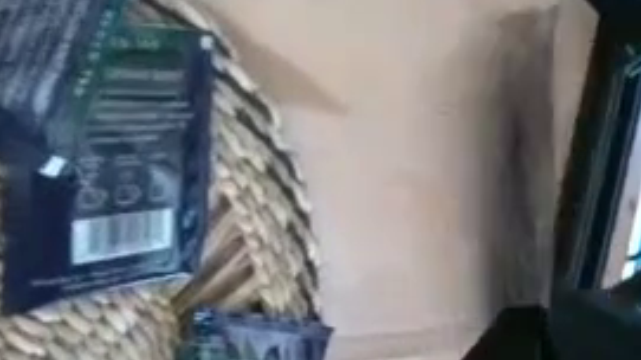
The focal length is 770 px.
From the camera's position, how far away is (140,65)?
0.233 m

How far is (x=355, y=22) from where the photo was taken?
1.034 ft

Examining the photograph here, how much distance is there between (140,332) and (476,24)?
231 millimetres

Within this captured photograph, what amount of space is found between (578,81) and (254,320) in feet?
1.042

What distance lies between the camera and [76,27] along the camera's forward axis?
216 mm

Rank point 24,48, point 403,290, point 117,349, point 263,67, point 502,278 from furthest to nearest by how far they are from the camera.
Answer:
1. point 502,278
2. point 403,290
3. point 263,67
4. point 117,349
5. point 24,48

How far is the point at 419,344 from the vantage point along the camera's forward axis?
39.9 centimetres

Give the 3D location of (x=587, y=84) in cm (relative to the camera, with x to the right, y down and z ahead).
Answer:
(18.4, -6.7, 51.2)

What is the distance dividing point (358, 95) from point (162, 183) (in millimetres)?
107

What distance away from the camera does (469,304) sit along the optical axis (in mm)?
437

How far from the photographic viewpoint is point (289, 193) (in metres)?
0.297

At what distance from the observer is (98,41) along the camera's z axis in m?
0.221

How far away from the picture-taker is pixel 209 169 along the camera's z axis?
0.259 meters

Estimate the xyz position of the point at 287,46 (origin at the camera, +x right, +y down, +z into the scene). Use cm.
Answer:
(-1.0, -4.8, 28.6)

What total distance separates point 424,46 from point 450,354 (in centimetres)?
17.7

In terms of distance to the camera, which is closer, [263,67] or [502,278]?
[263,67]

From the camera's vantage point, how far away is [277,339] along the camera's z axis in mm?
298

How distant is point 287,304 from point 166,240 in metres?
0.073

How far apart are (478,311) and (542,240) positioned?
0.092 meters

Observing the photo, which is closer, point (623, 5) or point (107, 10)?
point (107, 10)

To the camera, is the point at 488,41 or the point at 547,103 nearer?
the point at 488,41

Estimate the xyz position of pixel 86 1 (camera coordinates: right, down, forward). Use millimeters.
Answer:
(-59, -46, 217)

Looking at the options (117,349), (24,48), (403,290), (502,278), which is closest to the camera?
(24,48)
